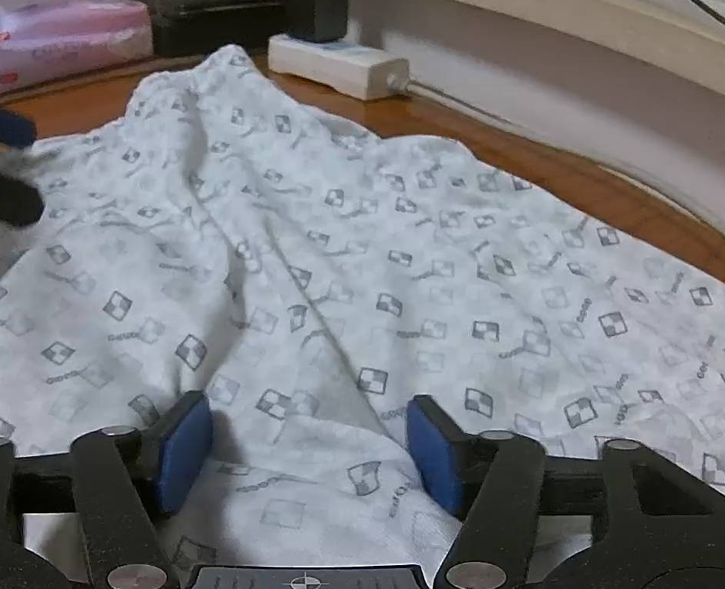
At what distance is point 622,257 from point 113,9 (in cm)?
44.8

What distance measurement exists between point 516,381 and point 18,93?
1.495 ft

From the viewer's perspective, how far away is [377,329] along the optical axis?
0.185m

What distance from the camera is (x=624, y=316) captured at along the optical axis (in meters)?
0.214

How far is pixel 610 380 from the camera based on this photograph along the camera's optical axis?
17.8 cm

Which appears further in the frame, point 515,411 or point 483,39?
point 483,39

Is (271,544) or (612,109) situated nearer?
(271,544)

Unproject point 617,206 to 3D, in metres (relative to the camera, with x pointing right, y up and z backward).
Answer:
(0.147, 0.049, -0.305)

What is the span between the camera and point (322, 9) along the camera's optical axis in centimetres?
42.8

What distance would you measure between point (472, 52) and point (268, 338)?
0.340 m

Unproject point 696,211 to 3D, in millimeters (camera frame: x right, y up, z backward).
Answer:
(199, 47, -299)

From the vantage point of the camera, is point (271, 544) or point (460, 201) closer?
point (271, 544)

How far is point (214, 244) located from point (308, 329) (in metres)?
0.065

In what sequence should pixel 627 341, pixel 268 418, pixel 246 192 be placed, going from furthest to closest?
1. pixel 246 192
2. pixel 627 341
3. pixel 268 418

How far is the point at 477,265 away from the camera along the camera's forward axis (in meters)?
0.228

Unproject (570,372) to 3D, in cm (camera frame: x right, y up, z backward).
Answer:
(6.6, -2.5, -17.4)

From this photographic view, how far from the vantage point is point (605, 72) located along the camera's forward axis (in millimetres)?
333

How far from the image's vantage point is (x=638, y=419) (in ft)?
0.499

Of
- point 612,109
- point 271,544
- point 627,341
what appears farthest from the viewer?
point 612,109

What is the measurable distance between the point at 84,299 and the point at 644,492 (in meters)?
0.155

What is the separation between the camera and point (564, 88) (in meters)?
0.361

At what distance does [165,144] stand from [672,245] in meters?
0.269

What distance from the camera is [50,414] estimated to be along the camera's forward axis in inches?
4.89
